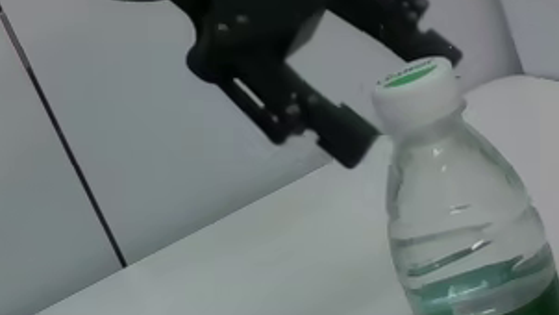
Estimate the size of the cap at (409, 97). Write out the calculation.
Physical span: about 3.1 cm
Opposite edges: (377, 110), (456, 80)
Span in pixels = sqrt((456 - 377)^2 + (110 - 80)^2) = 85 px
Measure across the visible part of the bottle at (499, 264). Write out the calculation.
Physical span: about 5.7 cm
Opposite edges: (408, 295), (549, 248)
Span in pixels = sqrt((549 - 408)^2 + (295 - 248)^2) = 149 px
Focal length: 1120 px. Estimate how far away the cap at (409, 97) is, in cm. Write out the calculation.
Depth = focal length * physical span / span in pixels = 1120 * 3.1 / 85 = 40.8 cm
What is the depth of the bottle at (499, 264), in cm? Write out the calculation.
Depth = focal length * physical span / span in pixels = 1120 * 5.7 / 149 = 42.8 cm
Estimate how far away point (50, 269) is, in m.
0.873
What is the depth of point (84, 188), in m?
0.863
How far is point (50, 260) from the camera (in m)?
0.870
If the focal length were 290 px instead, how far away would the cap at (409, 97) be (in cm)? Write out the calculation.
Depth = focal length * physical span / span in pixels = 290 * 3.1 / 85 = 10.6 cm
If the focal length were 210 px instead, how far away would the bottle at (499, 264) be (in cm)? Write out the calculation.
Depth = focal length * physical span / span in pixels = 210 * 5.7 / 149 = 8.0 cm
